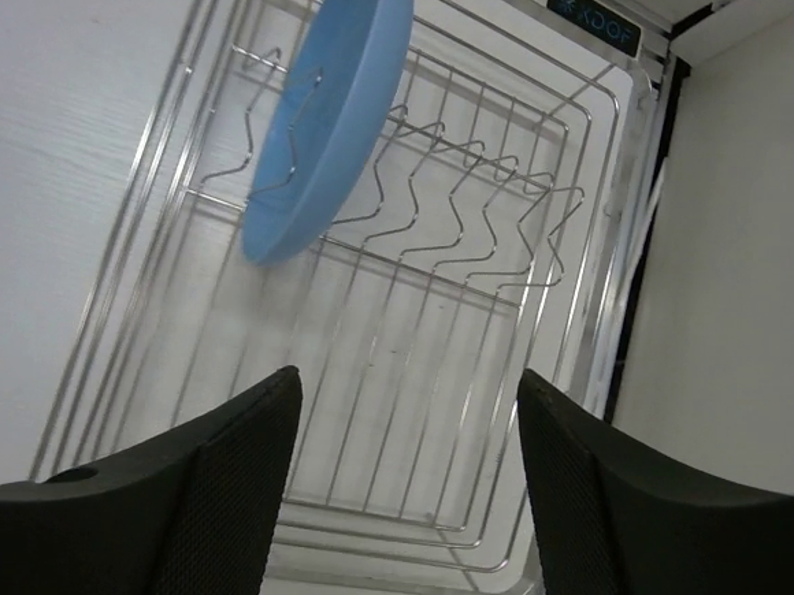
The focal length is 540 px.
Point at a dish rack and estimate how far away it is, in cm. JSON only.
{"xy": [452, 276], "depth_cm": 46.0}
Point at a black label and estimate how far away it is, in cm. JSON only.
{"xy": [568, 3], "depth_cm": 50.4}
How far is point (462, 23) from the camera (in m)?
0.46
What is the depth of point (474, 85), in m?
0.46
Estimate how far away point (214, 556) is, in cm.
9.0
